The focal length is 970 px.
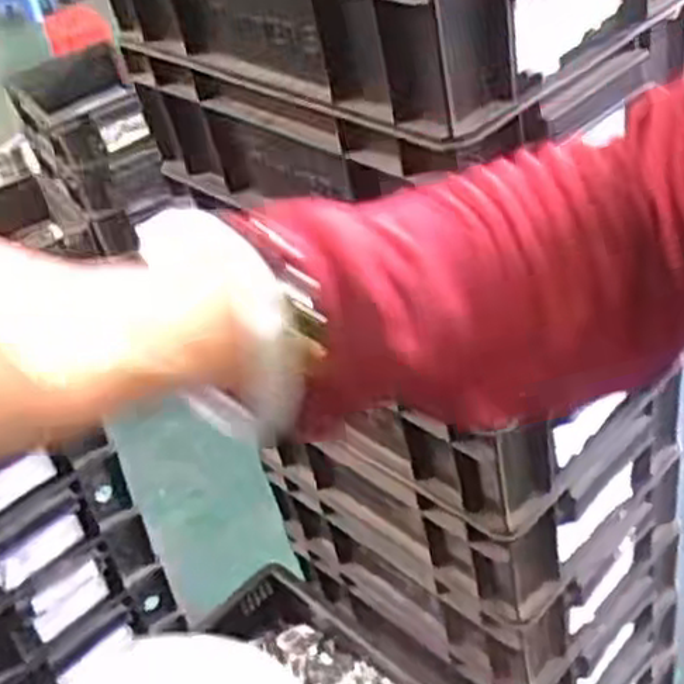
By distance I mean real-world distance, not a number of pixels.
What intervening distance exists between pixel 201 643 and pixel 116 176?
1.930 meters

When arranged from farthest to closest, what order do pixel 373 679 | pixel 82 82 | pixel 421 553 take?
pixel 82 82
pixel 373 679
pixel 421 553

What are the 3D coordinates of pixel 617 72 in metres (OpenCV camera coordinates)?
(0.168, -0.165, 0.574)

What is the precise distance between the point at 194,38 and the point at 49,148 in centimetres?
147.8

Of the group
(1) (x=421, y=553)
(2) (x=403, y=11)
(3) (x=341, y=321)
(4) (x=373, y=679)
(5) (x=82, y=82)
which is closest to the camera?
(3) (x=341, y=321)

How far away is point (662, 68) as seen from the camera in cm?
59.4

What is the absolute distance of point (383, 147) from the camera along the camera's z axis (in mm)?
558

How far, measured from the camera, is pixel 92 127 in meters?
1.922

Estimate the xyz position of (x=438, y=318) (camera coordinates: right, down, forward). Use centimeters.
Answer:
(2.8, -0.7, 28.6)

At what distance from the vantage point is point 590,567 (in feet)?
2.694

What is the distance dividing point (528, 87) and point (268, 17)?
160mm

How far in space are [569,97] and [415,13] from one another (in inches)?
4.81

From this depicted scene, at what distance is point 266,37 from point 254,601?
0.596 meters

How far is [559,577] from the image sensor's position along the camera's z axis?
31.22 inches

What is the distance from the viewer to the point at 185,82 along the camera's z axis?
684 millimetres

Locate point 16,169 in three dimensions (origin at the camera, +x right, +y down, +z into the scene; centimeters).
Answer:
(-79.0, -42.5, 246.9)

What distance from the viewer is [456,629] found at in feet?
2.882

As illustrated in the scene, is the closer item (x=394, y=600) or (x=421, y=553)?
(x=421, y=553)

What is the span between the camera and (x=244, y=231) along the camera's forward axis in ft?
0.879

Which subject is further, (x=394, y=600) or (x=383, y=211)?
(x=394, y=600)

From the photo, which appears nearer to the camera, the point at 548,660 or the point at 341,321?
the point at 341,321

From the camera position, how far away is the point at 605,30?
578 millimetres
